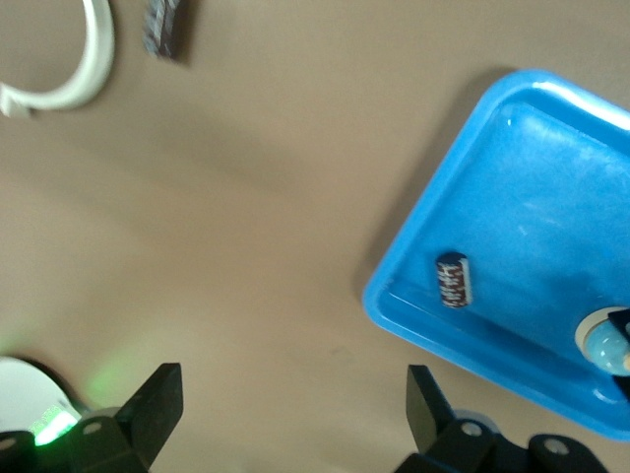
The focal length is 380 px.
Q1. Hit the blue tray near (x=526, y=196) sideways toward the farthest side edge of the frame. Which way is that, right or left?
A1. left

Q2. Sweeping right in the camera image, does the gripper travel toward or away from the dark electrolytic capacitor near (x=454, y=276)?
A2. toward

